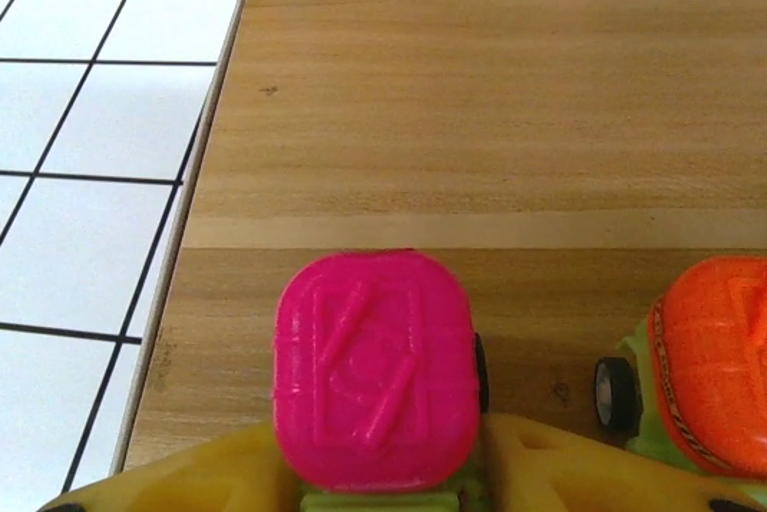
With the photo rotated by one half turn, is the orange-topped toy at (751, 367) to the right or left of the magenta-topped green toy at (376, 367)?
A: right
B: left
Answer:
B
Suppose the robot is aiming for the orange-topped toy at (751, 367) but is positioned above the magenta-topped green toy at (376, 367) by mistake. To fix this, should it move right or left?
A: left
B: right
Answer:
B
